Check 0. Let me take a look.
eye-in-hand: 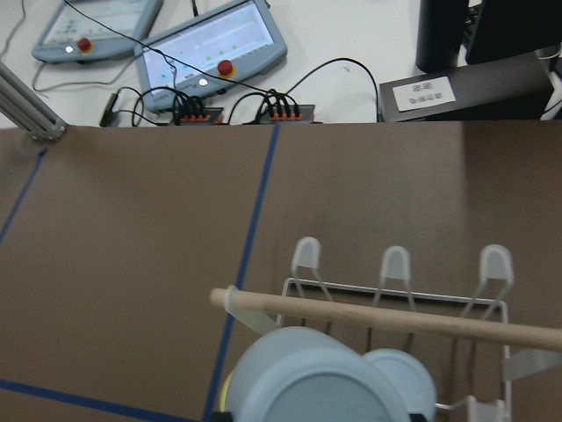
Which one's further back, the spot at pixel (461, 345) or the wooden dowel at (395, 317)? spot at pixel (461, 345)
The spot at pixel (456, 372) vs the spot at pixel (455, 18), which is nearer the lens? spot at pixel (456, 372)
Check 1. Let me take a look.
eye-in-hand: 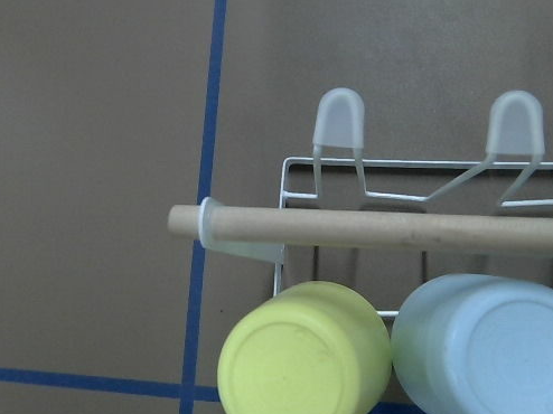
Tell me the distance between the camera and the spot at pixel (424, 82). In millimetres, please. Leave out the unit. 368
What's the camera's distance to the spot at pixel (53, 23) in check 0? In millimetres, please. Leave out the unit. 1015
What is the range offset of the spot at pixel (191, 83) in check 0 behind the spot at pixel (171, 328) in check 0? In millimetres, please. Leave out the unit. 300
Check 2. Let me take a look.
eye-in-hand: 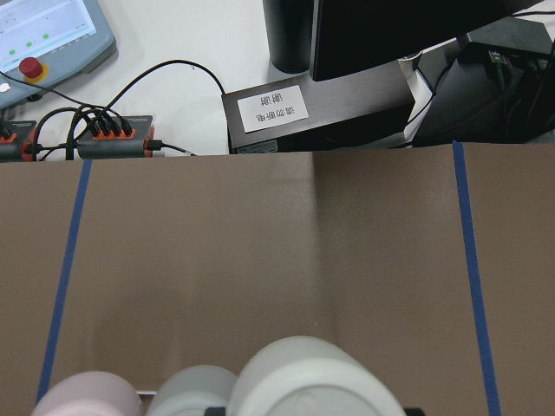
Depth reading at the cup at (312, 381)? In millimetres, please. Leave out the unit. 147
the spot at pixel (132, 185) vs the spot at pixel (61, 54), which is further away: spot at pixel (61, 54)
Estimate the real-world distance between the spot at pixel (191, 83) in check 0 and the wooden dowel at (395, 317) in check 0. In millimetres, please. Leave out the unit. 658
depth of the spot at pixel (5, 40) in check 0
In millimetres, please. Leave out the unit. 1082
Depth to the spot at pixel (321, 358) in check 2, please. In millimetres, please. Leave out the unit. 154
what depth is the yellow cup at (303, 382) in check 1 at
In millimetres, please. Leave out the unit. 195
